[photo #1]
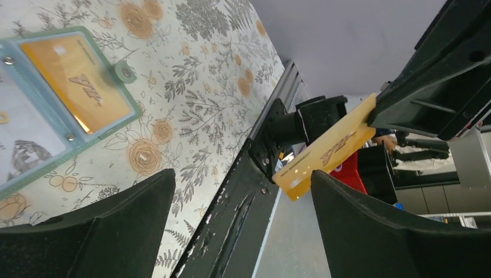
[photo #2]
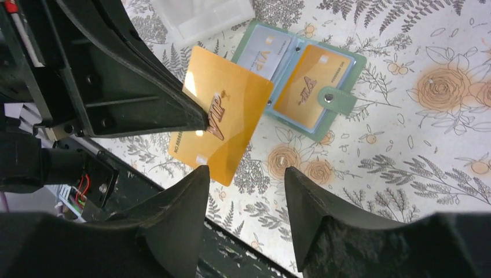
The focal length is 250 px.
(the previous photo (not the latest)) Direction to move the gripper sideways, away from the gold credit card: right.
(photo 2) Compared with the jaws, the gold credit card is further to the right in the image.
